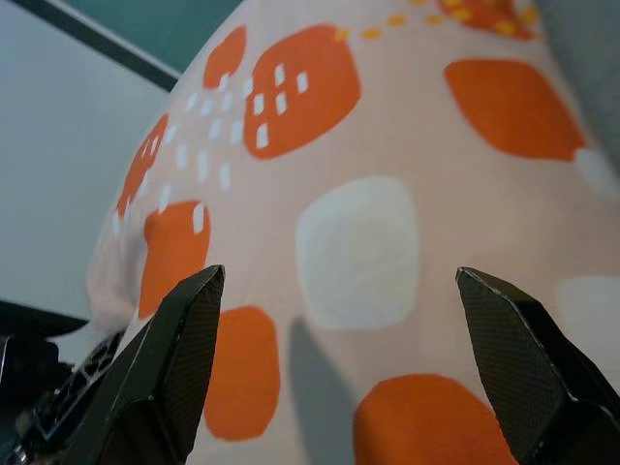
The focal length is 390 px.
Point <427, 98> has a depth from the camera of 17.0 centimeters.
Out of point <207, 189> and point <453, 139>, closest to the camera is point <453, 139>.
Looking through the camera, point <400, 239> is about 14.0 centimeters away.
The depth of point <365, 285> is 13.8 centimeters.
